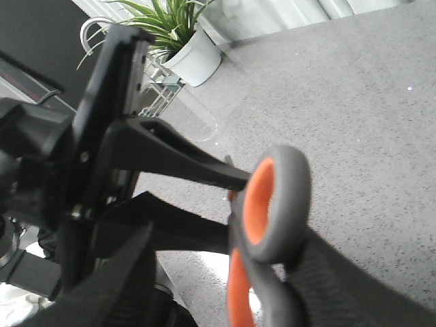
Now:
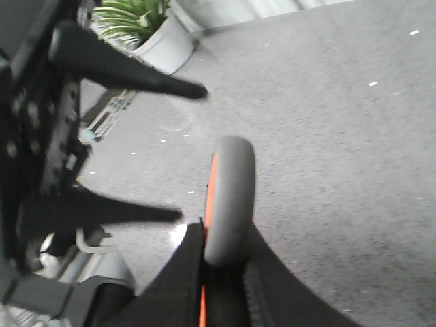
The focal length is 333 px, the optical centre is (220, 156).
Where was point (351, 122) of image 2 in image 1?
[389, 127]
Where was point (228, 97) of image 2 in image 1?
[258, 106]
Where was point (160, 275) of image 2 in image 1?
on the gripper
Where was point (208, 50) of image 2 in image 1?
[236, 61]
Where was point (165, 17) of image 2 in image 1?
[194, 31]
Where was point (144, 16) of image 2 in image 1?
[173, 30]
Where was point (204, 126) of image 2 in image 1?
[235, 134]
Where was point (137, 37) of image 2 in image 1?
[167, 51]
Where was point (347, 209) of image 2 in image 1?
[389, 213]
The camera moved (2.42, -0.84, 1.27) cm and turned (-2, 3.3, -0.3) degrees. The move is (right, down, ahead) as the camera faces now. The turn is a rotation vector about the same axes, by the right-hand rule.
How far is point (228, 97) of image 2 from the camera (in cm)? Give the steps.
In image 1: (258, 106)
Lens distortion: small
Without the rotation = (258, 106) rotated by (2, -3.3, 0.3) degrees = (239, 94)
Disparity in x = 239 - 228 = 11 px
Pixels from centre = 239 - 220 = 19 px
Depth = (focal length * move right - pixels from centre * move ahead) / disparity = (333 * 2.42 - 19 * 1.27) / 11 = (805.86 - 24.13) / 11 = 781.73 / 11 = 71.1 cm
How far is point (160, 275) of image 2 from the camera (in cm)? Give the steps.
In image 1: it moves with the camera, so can't triangulate
Depth by eye: about 8.1 cm
